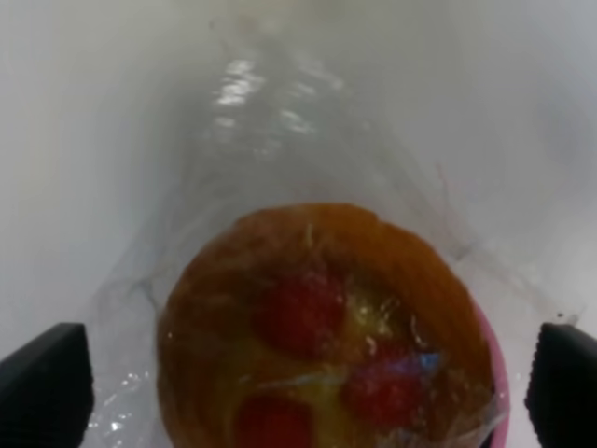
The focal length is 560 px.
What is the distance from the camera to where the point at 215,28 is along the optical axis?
0.682ft

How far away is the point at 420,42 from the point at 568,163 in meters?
0.071

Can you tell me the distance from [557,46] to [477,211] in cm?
7.0

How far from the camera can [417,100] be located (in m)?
0.212

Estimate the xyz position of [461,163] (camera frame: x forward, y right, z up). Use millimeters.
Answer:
(211, 61, 24)

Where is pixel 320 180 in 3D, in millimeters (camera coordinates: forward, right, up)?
(210, 9, 18)

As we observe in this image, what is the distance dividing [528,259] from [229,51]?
134mm

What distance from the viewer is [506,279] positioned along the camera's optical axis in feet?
0.680

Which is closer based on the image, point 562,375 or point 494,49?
point 562,375

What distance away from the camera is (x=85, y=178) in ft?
0.670

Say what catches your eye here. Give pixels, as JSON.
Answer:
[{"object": "round golden-brown pastry", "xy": [326, 337]}]

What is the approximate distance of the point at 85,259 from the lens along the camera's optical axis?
204 mm

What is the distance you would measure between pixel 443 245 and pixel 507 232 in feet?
0.079

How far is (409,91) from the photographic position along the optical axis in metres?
0.213

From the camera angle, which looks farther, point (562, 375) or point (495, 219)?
point (495, 219)

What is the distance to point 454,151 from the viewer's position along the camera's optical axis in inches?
8.30

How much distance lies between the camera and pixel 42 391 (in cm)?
10.2
